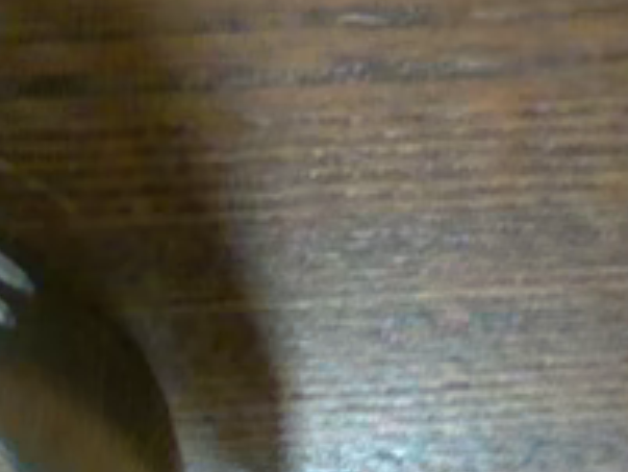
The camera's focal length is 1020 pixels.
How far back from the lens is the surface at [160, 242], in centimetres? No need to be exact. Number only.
10
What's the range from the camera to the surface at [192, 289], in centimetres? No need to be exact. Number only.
10
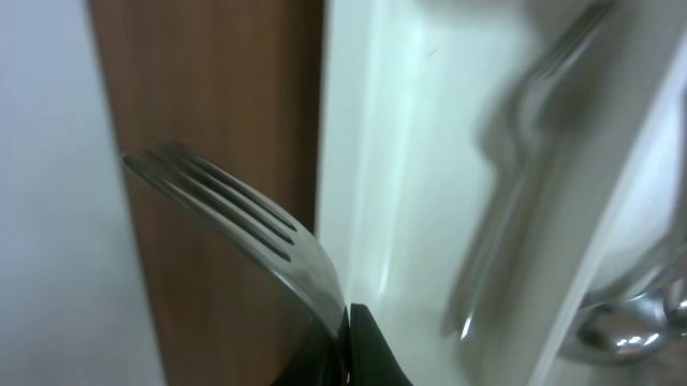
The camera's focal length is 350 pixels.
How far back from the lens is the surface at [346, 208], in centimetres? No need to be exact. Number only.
17
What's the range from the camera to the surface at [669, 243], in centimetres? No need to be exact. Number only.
17
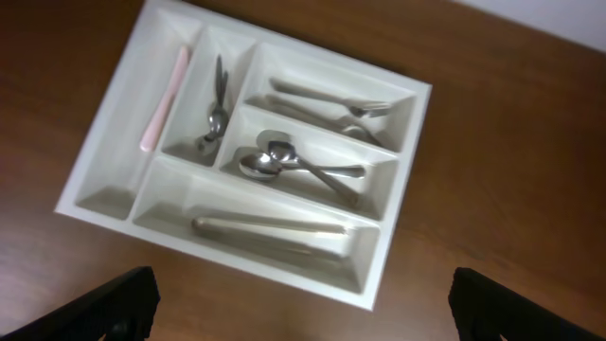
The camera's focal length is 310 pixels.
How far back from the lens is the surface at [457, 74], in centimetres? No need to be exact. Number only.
53
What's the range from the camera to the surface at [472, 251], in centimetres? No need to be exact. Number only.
48
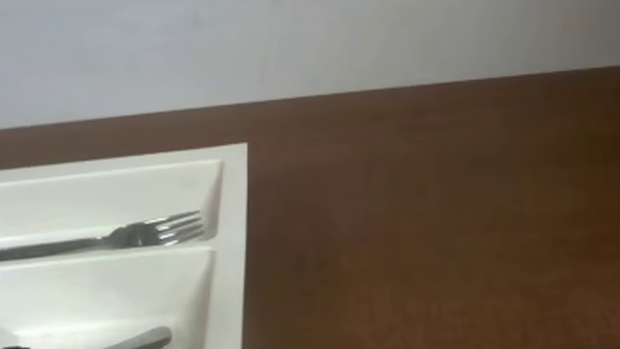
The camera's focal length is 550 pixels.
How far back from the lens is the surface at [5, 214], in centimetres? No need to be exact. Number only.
42
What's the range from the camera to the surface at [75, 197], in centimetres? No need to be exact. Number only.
42
